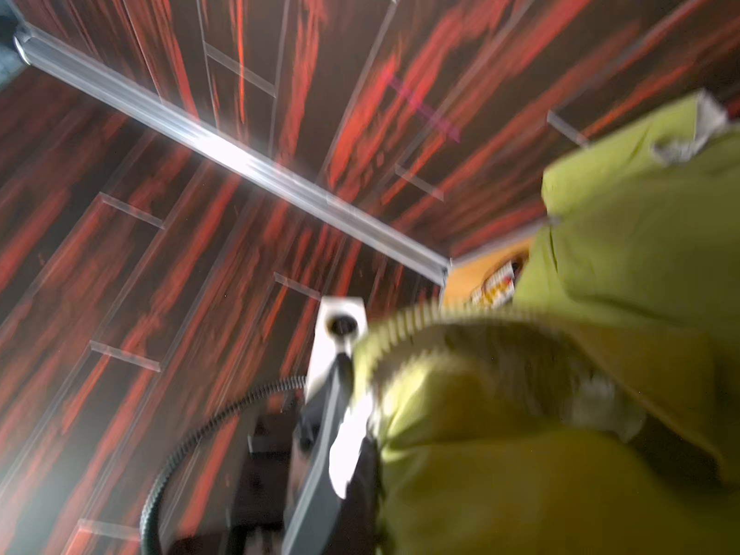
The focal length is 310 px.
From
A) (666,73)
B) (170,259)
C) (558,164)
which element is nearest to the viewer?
(666,73)

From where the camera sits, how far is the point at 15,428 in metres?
0.490

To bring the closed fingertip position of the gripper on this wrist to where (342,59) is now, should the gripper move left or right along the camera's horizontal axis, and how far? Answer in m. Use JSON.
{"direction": "left", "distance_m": 0.038}

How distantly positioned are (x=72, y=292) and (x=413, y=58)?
2.119ft

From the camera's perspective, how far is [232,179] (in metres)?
0.694

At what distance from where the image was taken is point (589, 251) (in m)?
0.345

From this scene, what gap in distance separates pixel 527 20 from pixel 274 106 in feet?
1.262

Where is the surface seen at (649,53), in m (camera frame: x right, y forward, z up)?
(0.277, 0.295, 0.208)

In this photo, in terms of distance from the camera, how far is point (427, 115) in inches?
17.19

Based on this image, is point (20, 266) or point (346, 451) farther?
point (20, 266)

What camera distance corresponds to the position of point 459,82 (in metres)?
0.379

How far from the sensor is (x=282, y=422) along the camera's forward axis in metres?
0.167

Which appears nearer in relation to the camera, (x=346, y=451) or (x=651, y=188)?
(x=346, y=451)

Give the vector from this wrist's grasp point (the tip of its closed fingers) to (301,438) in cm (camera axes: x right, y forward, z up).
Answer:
(-3.7, 6.6, -2.8)

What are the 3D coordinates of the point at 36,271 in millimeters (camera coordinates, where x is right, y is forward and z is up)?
(-551, 536, 9)

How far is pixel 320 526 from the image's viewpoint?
0.065m

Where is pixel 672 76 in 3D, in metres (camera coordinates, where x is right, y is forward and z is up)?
(0.312, 0.306, 0.195)

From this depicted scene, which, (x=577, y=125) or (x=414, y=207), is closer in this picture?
(x=577, y=125)

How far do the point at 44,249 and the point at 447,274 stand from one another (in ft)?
2.597

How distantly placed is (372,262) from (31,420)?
649mm

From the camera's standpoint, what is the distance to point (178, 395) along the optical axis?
0.577 meters

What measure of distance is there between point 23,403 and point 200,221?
37.4 cm

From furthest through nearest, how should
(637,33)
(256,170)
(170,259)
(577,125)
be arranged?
(256,170), (170,259), (577,125), (637,33)

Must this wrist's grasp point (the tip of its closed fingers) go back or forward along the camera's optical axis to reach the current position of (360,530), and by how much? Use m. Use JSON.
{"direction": "back", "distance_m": 0.017}

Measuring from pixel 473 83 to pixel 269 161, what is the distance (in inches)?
17.96

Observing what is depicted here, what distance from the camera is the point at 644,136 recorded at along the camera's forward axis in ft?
1.126

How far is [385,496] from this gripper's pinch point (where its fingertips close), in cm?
1.7
